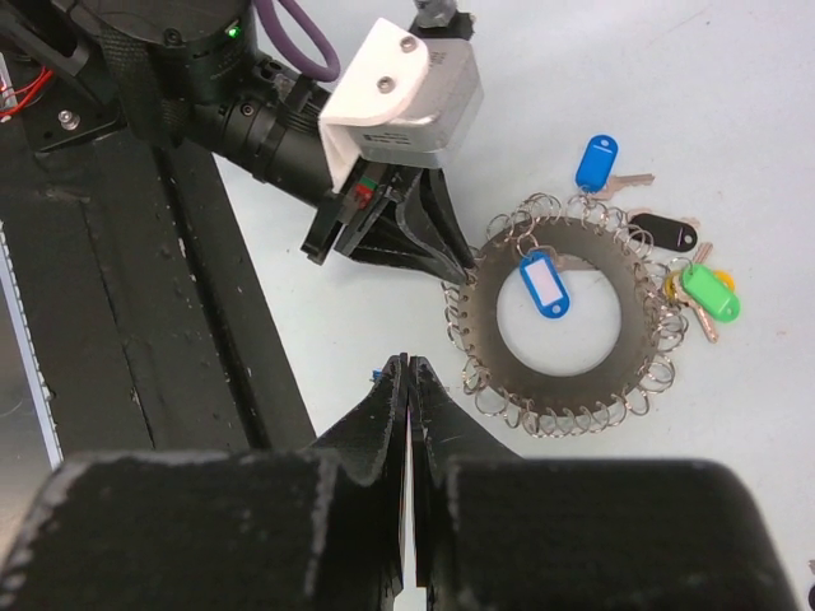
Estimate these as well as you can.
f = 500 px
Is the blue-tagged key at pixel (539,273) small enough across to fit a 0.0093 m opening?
no
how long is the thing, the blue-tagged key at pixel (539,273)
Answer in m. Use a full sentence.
At full length, the blue-tagged key at pixel (539,273) measures close to 0.047 m.
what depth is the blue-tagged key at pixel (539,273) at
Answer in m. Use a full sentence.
The estimated depth of the blue-tagged key at pixel (539,273) from the camera is 0.343 m.
